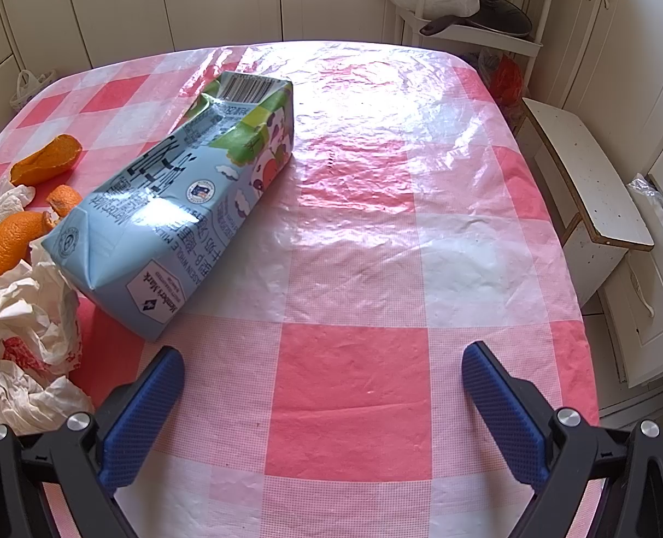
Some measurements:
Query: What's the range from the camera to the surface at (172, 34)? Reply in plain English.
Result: 80.0 centimeters, roughly.
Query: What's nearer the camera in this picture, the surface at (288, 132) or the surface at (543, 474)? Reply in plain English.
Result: The surface at (543, 474) is in front.
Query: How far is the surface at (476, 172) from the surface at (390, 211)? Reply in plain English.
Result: ~6.1 centimeters
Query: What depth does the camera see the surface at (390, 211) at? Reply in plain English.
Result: It's 15.0 centimeters away.
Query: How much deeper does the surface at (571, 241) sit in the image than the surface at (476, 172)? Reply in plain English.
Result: Close to 25.6 centimeters.
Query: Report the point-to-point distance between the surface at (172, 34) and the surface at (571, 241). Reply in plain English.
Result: ~120.0 centimeters
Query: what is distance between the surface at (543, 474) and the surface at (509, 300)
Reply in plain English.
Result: It comes to 8.3 centimeters.
